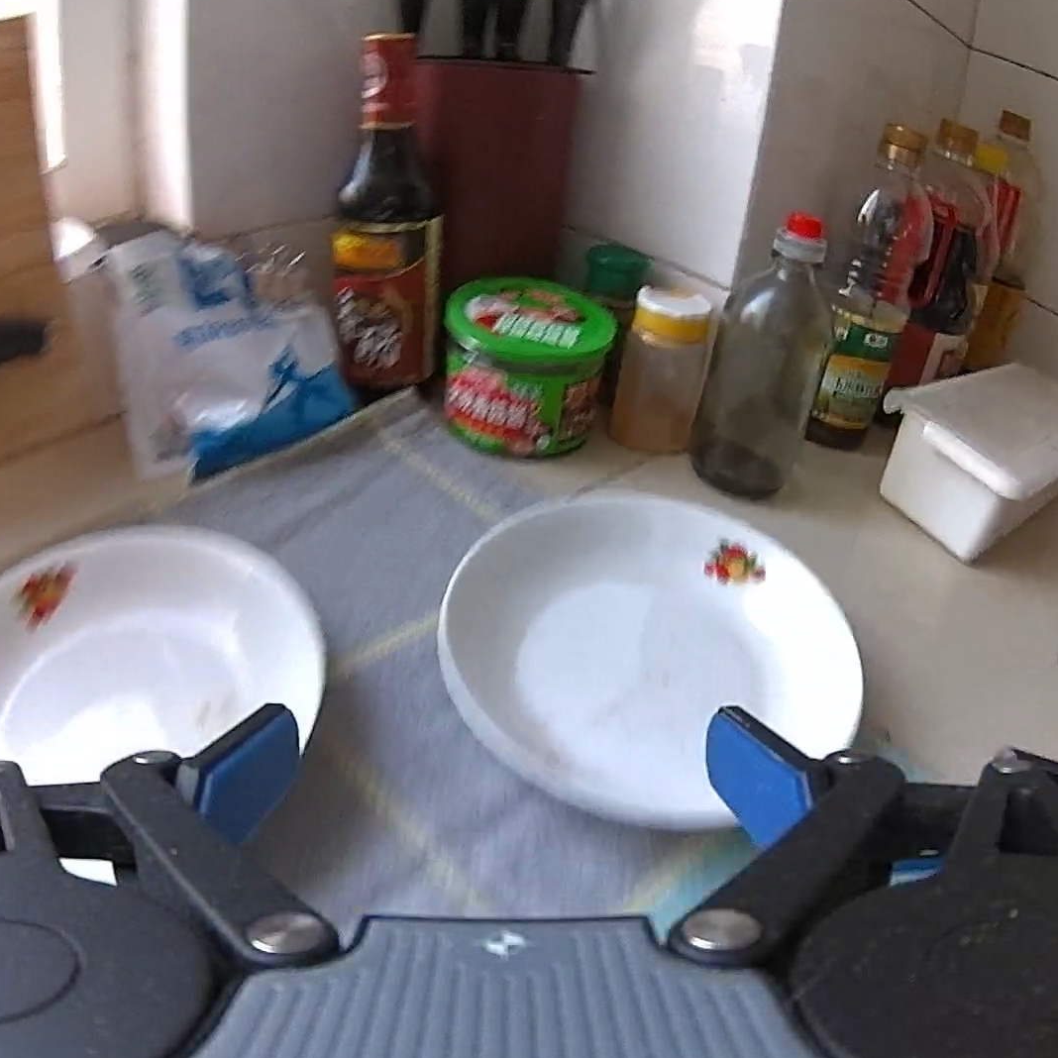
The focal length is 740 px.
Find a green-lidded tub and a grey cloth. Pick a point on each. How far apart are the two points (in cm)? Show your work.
Green-lidded tub: at (525, 351), depth: about 40.4 cm
Grey cloth: at (399, 816), depth: about 26.1 cm
Offset in the image plane: about 21.4 cm
Depth offset = 40.4 - 26.1 = 14.3 cm
Total distance = sqrt(offset in the image plane^2 + depth offset^2) = sqrt(21.4^2 + 14.3^2) = 25.7 cm
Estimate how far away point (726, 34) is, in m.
0.359
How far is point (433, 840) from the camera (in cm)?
25.5
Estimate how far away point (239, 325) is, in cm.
41.2
